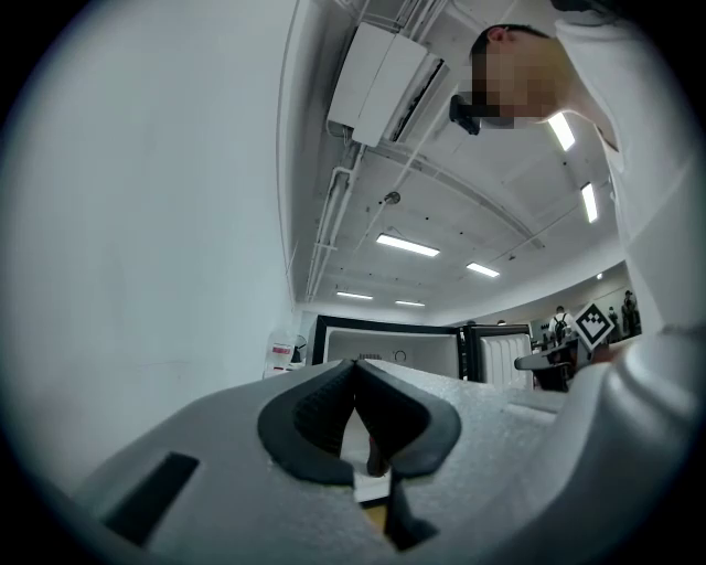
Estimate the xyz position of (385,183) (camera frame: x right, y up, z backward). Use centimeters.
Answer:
(51.1, 153.0, -240.5)

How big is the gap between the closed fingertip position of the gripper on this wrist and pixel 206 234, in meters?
0.601

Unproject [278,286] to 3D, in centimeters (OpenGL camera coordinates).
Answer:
(-90.0, -7.5, -191.2)

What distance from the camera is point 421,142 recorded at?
1309mm

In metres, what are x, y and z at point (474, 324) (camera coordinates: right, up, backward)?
(0.344, -0.127, -0.403)

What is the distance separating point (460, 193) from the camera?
86.39 inches

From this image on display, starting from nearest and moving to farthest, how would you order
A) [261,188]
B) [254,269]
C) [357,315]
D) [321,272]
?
1. [261,188]
2. [254,269]
3. [321,272]
4. [357,315]

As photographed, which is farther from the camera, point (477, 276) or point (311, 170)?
point (477, 276)

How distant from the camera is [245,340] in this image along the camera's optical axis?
3.056 ft

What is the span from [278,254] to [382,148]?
1.823 meters

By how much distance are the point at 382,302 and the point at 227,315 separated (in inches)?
207.47

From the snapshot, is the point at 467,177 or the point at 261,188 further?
the point at 467,177

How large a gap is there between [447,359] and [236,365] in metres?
1.046

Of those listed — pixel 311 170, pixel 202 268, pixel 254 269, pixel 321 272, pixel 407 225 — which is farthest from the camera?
pixel 321 272

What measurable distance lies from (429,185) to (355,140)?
160.7 cm

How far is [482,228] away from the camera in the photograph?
2858mm

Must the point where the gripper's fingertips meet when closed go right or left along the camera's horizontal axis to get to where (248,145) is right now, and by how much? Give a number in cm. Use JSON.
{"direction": "left", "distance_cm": 41.8}

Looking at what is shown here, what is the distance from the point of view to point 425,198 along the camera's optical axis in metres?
2.528

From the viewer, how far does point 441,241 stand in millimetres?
3390

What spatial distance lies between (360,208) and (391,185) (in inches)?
27.86

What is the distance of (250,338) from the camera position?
1046 mm

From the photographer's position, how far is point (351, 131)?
1.257 m

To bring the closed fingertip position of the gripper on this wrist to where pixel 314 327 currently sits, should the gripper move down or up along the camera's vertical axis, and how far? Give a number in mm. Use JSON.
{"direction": "down", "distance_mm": 47}

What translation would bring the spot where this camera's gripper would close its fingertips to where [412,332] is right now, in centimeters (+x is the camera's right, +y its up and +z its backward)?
(13.8, -7.8, -28.2)

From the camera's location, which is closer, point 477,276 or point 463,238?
point 463,238

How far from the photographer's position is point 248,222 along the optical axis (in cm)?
73.2

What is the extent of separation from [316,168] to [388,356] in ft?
7.340
